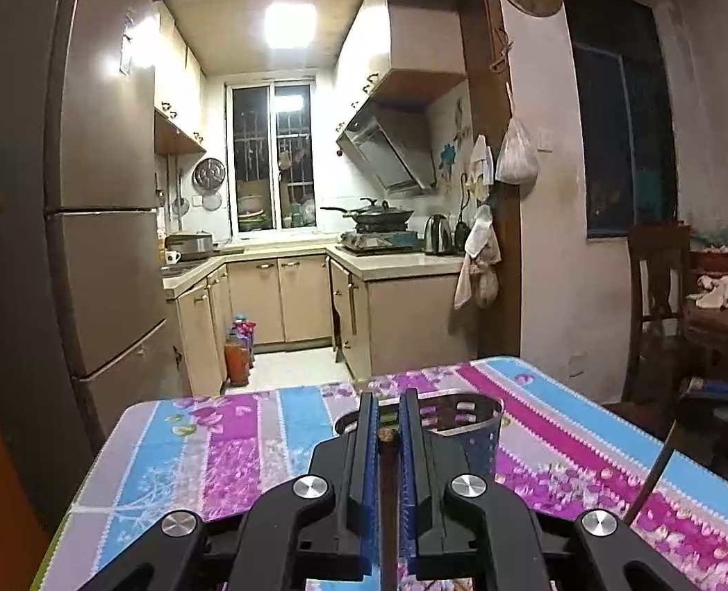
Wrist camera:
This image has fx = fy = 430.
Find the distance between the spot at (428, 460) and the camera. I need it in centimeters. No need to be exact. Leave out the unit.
9
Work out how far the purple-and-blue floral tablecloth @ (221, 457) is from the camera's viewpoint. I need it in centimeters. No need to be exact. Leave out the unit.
54
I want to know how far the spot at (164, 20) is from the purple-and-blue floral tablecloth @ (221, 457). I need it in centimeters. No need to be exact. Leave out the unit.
235
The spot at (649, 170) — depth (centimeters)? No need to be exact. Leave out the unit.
182
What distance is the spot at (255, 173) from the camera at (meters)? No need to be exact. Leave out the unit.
3.56
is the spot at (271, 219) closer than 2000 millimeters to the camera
no
